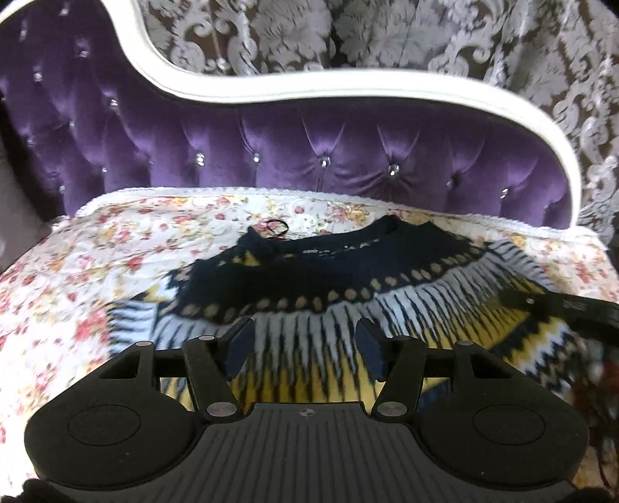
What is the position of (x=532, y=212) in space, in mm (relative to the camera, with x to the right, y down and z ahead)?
(362, -75, 353)

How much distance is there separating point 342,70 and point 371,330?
0.362 m

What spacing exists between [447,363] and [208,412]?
7.5cm

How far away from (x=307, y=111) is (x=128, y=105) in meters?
0.289

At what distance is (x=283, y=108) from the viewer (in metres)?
0.356

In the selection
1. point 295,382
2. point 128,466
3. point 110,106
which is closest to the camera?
point 128,466

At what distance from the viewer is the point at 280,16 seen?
29.2cm

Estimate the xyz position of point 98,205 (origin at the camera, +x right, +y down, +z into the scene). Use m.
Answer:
(-0.344, -0.090, 0.385)

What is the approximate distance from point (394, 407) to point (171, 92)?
0.482 meters

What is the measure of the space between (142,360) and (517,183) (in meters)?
0.472

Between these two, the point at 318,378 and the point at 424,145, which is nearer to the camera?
the point at 318,378

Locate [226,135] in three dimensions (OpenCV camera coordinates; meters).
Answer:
(-0.114, -0.179, 0.379)

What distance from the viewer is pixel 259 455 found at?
4.7 centimetres

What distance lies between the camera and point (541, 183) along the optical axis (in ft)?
1.074

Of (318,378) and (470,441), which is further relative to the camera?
(318,378)

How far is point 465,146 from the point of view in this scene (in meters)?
0.325

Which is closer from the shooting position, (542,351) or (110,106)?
(542,351)

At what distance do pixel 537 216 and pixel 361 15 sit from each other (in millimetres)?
408

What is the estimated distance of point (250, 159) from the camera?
1.284 ft

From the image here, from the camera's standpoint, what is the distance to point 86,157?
0.368m

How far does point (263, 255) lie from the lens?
0.964 feet

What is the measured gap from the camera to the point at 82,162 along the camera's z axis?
371 mm

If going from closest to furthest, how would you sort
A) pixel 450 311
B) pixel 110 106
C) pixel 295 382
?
pixel 295 382 < pixel 450 311 < pixel 110 106
